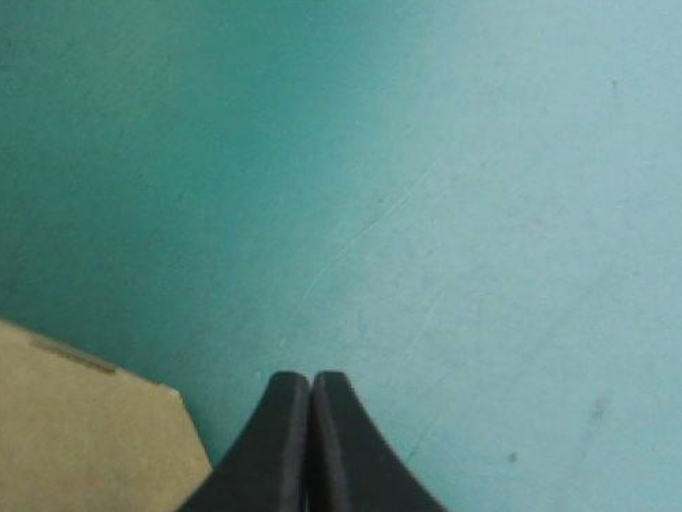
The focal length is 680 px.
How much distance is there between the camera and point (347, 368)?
27.6 cm

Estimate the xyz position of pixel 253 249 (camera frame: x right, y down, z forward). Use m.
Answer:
(-0.037, -0.003, 0.292)

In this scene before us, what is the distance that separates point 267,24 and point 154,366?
16.7 centimetres

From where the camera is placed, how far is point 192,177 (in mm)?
302

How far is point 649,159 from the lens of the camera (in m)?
0.297

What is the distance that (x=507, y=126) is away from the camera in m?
0.303

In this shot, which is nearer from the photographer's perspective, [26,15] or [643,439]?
[643,439]

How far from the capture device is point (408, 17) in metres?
0.320

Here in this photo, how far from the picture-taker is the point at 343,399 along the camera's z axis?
0.107 metres

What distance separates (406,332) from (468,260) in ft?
0.131

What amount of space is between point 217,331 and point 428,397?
8.9 cm

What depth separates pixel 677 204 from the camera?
0.291m

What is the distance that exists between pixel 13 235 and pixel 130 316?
6.7 centimetres

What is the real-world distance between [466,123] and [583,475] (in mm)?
149

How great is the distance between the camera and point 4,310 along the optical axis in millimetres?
287

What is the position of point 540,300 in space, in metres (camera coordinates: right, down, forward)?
(0.080, 0.018, 0.281)

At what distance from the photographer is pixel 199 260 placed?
0.291 m

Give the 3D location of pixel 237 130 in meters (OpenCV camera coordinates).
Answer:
(-0.047, -0.057, 0.308)

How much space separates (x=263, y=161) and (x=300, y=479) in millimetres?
226
